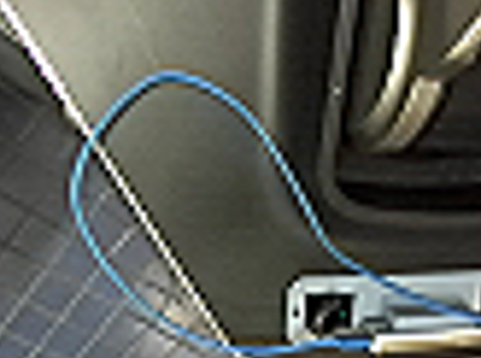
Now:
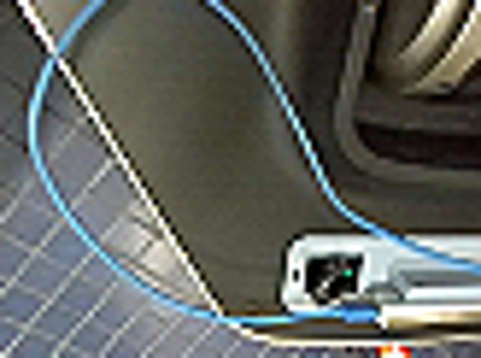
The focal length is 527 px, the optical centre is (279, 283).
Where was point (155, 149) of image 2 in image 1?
[172, 209]
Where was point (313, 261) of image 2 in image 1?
[310, 298]
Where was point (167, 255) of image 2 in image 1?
[184, 315]
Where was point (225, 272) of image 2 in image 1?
[234, 313]
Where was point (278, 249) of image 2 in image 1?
[279, 290]
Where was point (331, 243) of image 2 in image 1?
[325, 283]
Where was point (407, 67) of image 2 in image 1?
[371, 130]
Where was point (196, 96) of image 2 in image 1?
[204, 164]
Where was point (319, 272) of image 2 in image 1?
[317, 309]
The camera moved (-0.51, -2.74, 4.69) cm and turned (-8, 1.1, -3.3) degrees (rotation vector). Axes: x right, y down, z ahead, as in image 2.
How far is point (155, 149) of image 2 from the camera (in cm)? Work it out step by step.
In image 1: (172, 209)
Lens distortion: small
Corrected for the turn = (172, 209) rotated by (8, -1.1, 3.3) degrees = (165, 125)
Parallax in y = 125 - 149 = -24 px
Pixels from centre = 125 - 283 = -158 px
Depth = (focal length × move down - pixels from centre × move ahead) / parallax = (527 × (-2.74) - (-158) × 4.69) / (-24) = (-1443.98 - (-741.02)) / (-24) = -702.96 / (-24) = 29.3 cm
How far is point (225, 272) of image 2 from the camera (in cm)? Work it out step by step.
In image 1: (234, 313)
Lens distortion: small
Corrected for the turn = (234, 313) rotated by (8, -1.1, 3.3) degrees = (224, 236)
Parallax in y = 236 - 272 = -36 px
Pixels from centre = 236 - 283 = -47 px
Depth = (focal length × move down - pixels from centre × move ahead) / parallax = (527 × (-2.74) - (-47) × 4.69) / (-36) = (-1443.98 - (-220.43)) / (-36) = -1223.55 / (-36) = 34.0 cm
